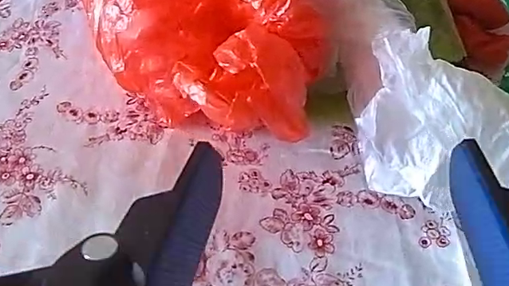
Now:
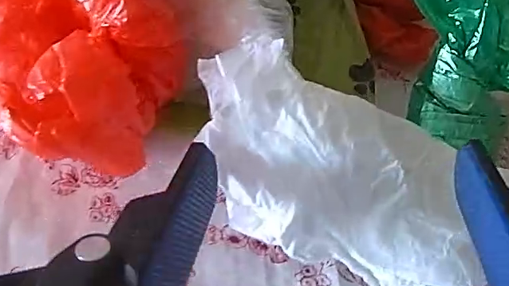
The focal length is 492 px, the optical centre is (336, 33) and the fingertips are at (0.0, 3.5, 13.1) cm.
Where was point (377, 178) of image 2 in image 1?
[497, 134]
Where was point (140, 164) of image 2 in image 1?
[305, 134]
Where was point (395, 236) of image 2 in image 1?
[508, 182]
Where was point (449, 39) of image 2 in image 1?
out of view
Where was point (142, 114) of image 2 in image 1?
[301, 94]
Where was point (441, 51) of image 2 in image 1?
out of view
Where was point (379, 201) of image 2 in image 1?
[497, 155]
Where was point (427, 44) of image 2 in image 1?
[506, 46]
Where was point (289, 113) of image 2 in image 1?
[437, 81]
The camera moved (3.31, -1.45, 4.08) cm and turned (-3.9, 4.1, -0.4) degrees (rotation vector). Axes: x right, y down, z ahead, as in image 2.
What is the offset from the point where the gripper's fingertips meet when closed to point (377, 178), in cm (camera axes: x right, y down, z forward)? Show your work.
Same point in image 1: (497, 134)
Lens distortion: too large to triangulate
Estimated depth: about 12.6 cm
Right of the camera: about 1.1 cm
Down from the camera: about 3.9 cm
From the fingertips = (right, down, depth) - fingertips = (1.1, 3.9, 12.6) - (0.0, 3.5, 13.1) = (1.1, 0.4, -0.5) cm
Between the fingers? yes
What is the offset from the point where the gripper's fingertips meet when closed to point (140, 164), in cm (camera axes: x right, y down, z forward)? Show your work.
Same point in image 1: (305, 134)
Lens distortion: too large to triangulate
Estimated depth: about 13.1 cm
Right of the camera: about -5.7 cm
Down from the camera: about 3.8 cm
From the fingertips = (right, down, depth) - fingertips = (-5.7, 3.8, 13.1) - (0.0, 3.5, 13.1) = (-5.7, 0.3, 0.0) cm
Between the fingers? no
